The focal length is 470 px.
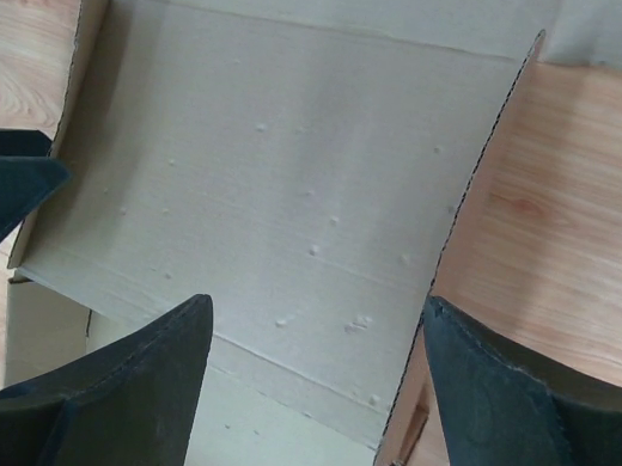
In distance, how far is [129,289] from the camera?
0.842 feet

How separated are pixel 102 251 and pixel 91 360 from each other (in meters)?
0.189

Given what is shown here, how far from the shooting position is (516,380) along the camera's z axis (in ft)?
0.266

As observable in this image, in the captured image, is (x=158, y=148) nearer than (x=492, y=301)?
No

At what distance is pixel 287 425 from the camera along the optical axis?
0.293 m

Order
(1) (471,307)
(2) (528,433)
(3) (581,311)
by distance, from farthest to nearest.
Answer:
(1) (471,307), (3) (581,311), (2) (528,433)

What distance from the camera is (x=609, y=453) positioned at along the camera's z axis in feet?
0.175

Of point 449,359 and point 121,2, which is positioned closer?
point 449,359

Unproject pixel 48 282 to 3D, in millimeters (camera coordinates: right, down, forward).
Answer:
(-157, 30, 279)

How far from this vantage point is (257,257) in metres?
0.232

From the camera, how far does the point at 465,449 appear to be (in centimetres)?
10.6

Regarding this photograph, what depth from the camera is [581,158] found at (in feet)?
0.647

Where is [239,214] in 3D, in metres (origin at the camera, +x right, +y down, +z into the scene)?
(-0.036, -0.009, 0.240)

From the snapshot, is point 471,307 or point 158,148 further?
point 158,148

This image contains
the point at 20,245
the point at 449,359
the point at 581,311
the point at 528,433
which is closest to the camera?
the point at 528,433

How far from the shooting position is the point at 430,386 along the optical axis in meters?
0.247

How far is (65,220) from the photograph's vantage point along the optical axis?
278 millimetres

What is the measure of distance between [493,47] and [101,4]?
0.232 meters

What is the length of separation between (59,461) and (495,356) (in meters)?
0.078

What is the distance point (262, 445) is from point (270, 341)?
0.122 m

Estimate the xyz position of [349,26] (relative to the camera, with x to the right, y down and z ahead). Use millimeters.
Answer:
(19, -102, 231)

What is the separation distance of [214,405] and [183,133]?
0.603 feet

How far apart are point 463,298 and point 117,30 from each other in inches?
10.12
